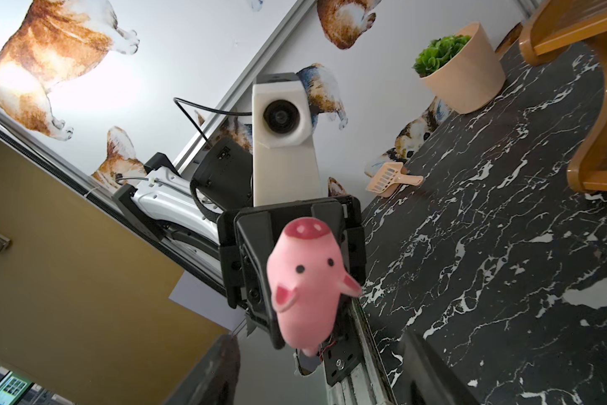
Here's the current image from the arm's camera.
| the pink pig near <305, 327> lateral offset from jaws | Left 0.5 cm |
